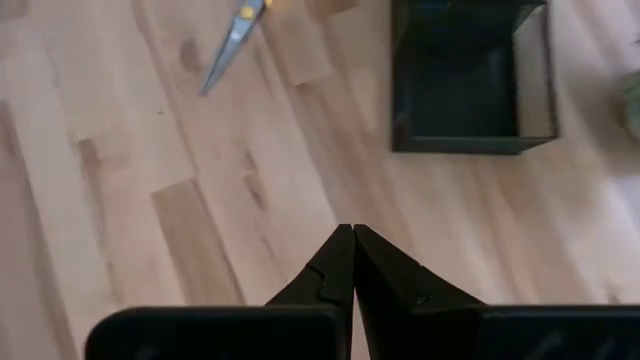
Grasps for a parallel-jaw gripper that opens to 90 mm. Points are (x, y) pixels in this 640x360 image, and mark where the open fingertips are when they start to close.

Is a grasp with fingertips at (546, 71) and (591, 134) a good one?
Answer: No

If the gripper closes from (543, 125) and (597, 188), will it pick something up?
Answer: No

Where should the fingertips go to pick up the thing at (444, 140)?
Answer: [[489, 131], [502, 167]]

